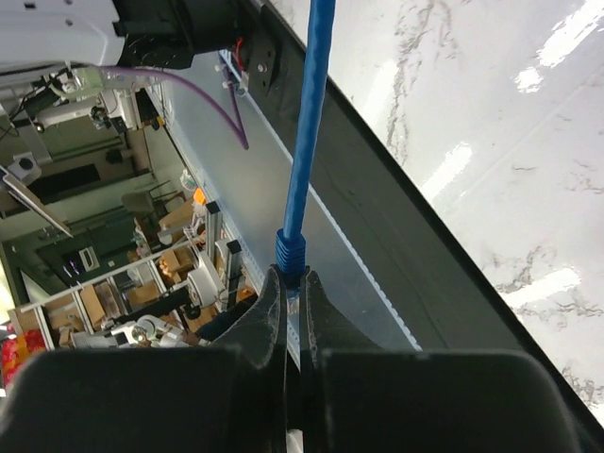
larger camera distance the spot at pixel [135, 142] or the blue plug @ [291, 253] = The spot at pixel [135, 142]
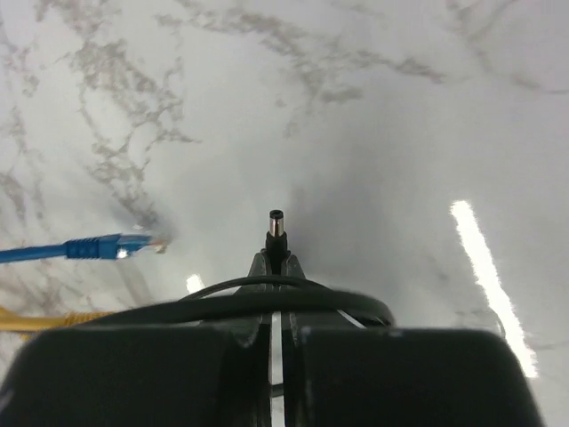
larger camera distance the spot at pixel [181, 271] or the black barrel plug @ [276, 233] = The spot at pixel [181, 271]
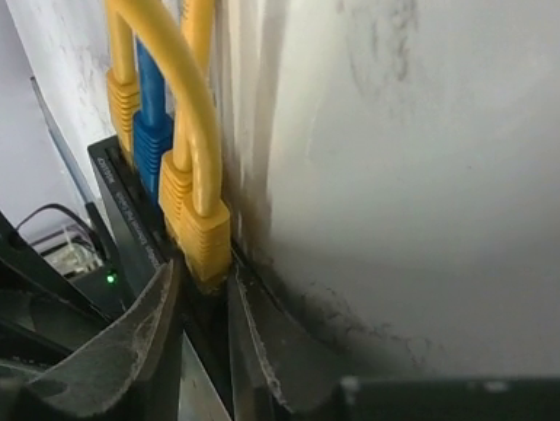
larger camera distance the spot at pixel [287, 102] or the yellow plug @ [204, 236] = The yellow plug @ [204, 236]
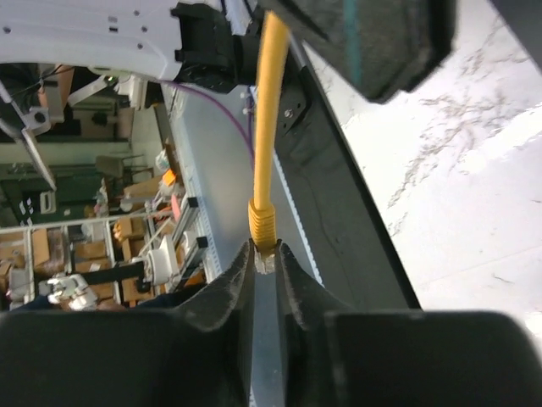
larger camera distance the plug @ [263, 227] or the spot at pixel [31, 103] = The spot at pixel [31, 103]
